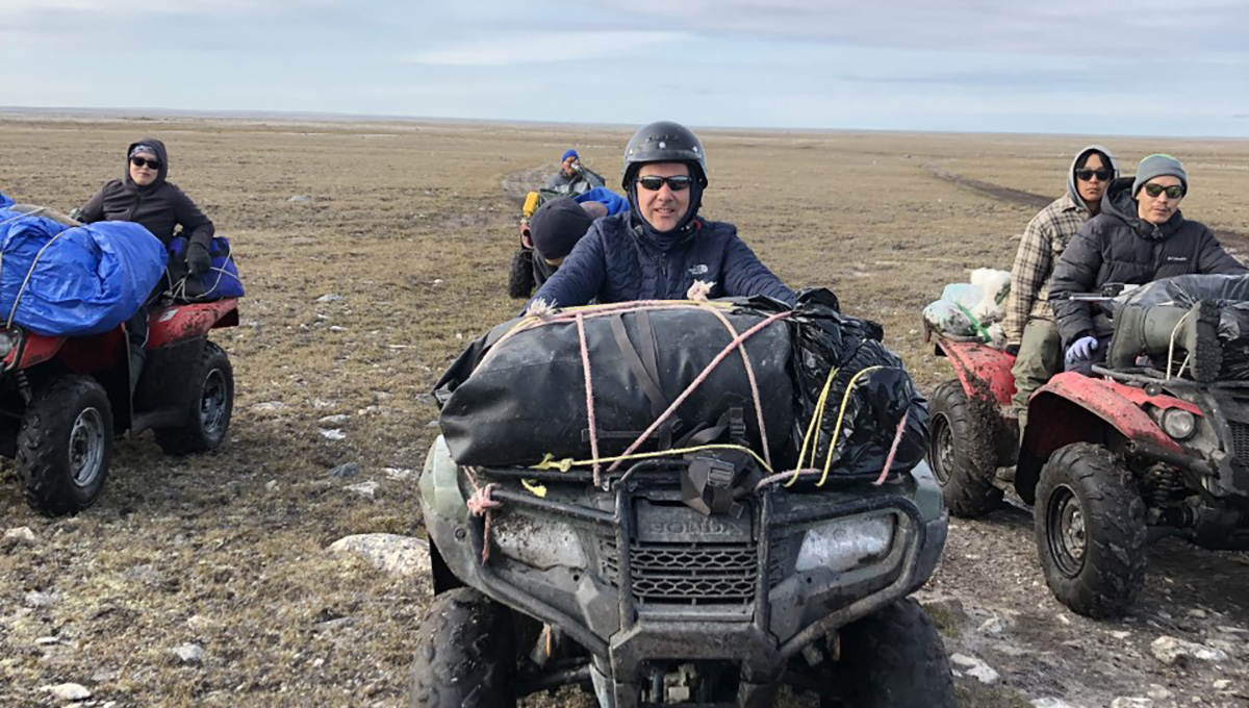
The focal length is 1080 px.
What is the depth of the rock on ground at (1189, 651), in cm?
441.4
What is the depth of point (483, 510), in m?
2.81
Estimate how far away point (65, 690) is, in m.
3.81
